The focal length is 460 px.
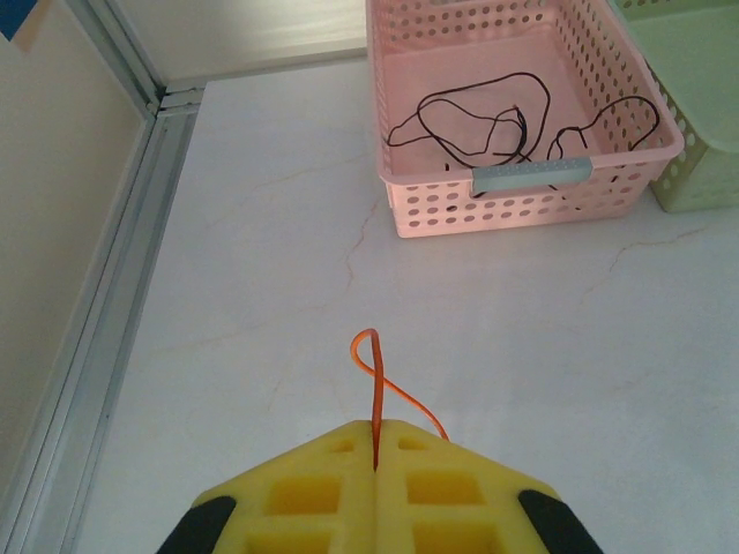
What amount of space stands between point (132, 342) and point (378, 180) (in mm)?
259

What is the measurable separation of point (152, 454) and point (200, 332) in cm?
9.5

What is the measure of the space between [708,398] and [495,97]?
1.070ft

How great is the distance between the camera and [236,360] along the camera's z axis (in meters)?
0.352

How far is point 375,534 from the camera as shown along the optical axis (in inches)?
2.24

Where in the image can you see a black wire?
(463, 114)

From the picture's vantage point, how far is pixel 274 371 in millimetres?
344

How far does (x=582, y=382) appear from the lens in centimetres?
30.9

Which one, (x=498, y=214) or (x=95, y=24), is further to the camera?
(x=95, y=24)

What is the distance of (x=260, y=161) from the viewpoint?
46.5 centimetres

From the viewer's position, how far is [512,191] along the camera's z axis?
12.96 inches

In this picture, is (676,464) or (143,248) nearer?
(676,464)

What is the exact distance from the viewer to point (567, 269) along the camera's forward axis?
356 mm

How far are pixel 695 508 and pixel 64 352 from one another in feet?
1.596

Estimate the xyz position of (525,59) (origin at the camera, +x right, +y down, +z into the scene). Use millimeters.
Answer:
(168, -234, 486)

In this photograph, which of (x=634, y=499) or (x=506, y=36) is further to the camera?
(x=506, y=36)

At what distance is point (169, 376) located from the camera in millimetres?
352

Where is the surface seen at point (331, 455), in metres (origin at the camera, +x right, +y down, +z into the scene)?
(-0.006, 0.030, 0.076)
